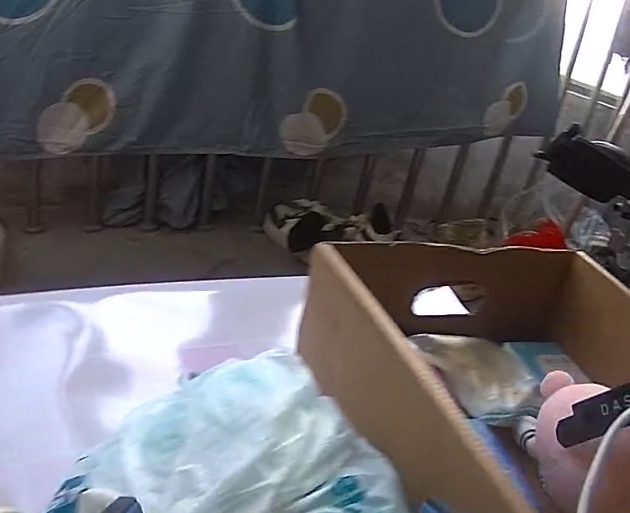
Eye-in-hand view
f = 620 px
**Is it more than 9 feet from the camera to the blue quilt at pixel (209, 14)? Return a boolean.**
False

**please estimate depth for the box at pixel (383, 380)
Give it in feet.**
1.2 feet

**Is pixel (169, 7) located more distant from the camera compared to pixel (600, 82)? Return a boolean.**
False

**Need the closer of pixel (559, 5) and pixel (550, 195) to the camera.**
Pixel (559, 5)

**How far into the scene is pixel (461, 354), counting from the camera? Give it in feet.**
1.7 feet

**depth check: pixel (362, 175) vs pixel (37, 298), which is farther**
Pixel (362, 175)

